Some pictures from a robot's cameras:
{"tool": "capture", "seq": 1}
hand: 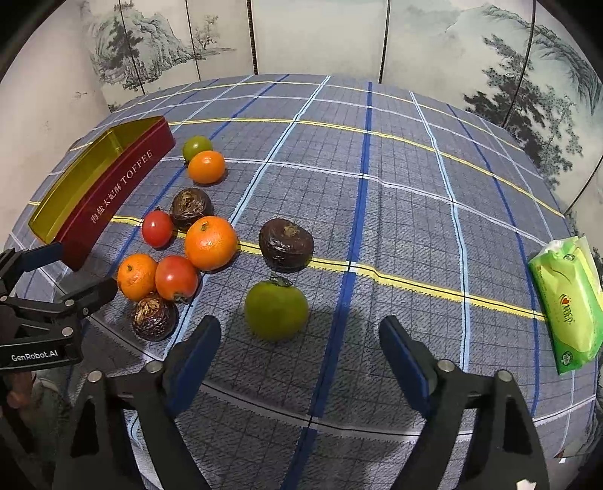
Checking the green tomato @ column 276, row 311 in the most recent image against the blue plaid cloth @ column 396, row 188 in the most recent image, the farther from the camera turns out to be the blue plaid cloth.
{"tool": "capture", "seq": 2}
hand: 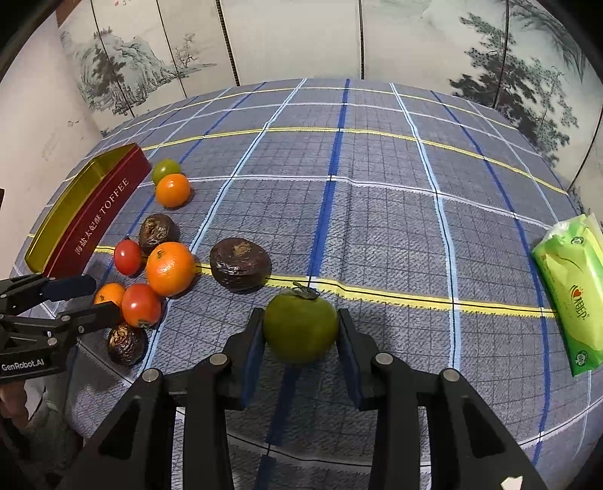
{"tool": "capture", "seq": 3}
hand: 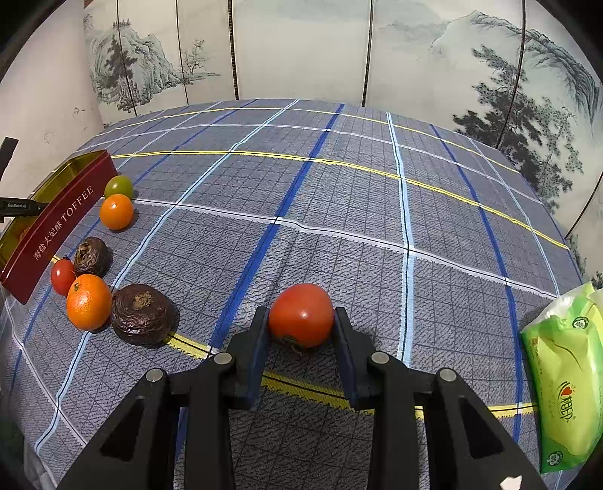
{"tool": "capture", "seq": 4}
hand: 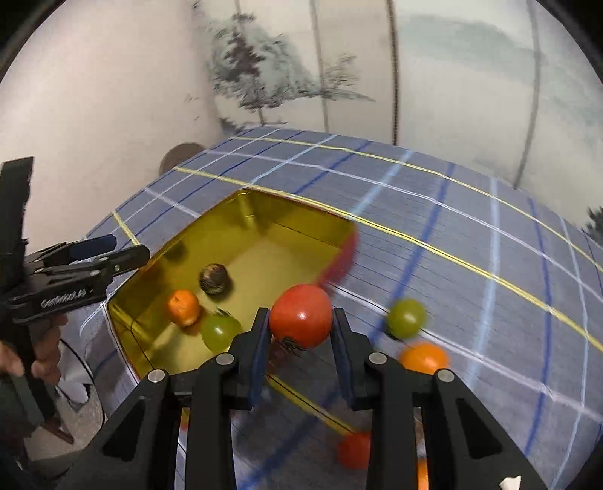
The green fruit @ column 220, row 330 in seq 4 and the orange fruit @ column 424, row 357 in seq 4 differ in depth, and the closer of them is the orange fruit.
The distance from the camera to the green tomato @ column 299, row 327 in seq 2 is 10 centimetres.
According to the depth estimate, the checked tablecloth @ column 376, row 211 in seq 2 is 18 centimetres from the camera.
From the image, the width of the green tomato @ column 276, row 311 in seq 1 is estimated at 4 centimetres.
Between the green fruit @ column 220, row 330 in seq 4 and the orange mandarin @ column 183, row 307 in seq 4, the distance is 6 centimetres.
